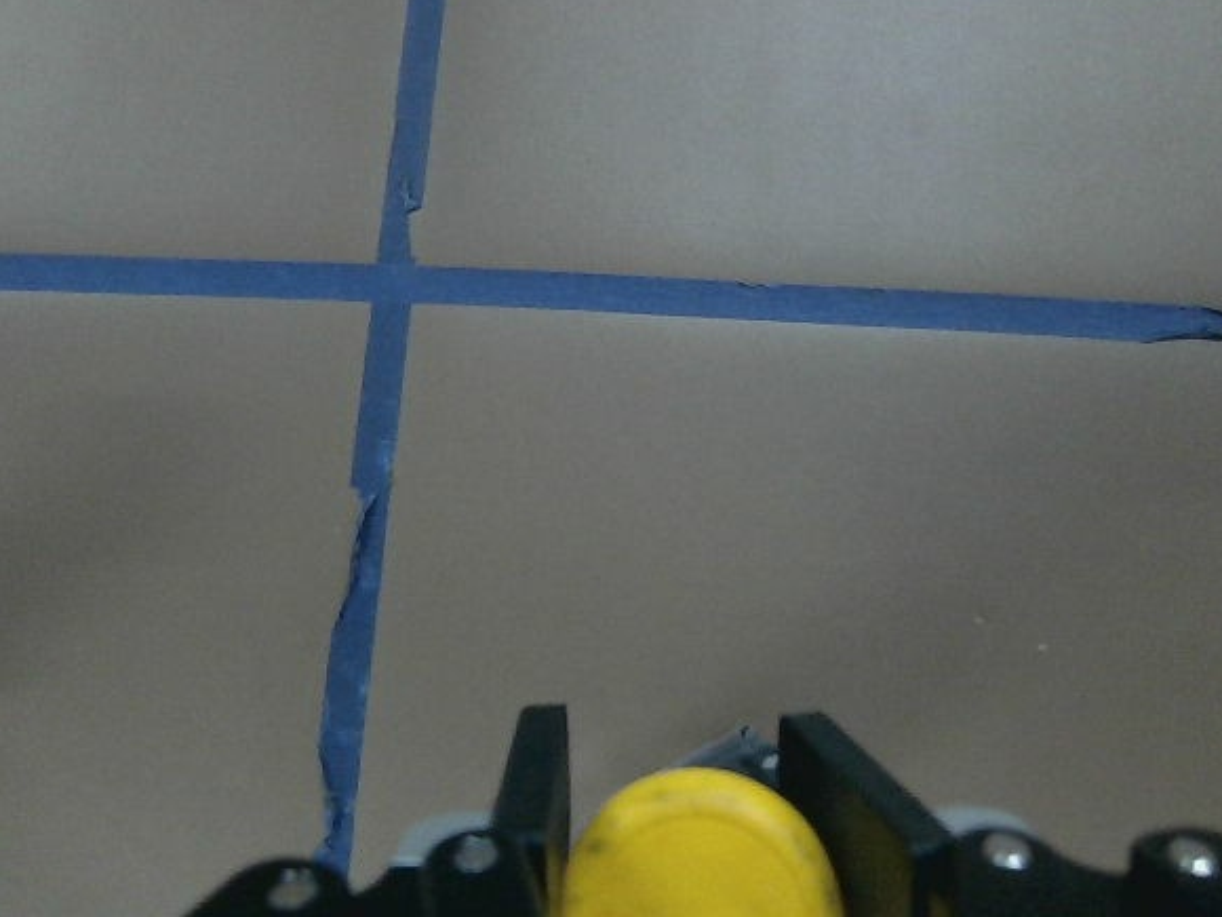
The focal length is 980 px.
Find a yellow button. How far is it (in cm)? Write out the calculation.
Position in the image: (687, 842)
Opposite edges: (580, 842), (818, 842)
Size in the image = 818 − 580 = 238 px
Actual size ≈ 3.2 cm
Depth = focal length × actual size ÷ size in the image = 980 × 3.2 ÷ 238 = 13.2 cm
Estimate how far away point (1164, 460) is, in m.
0.229
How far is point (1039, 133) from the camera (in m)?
0.247
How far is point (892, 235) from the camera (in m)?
0.243
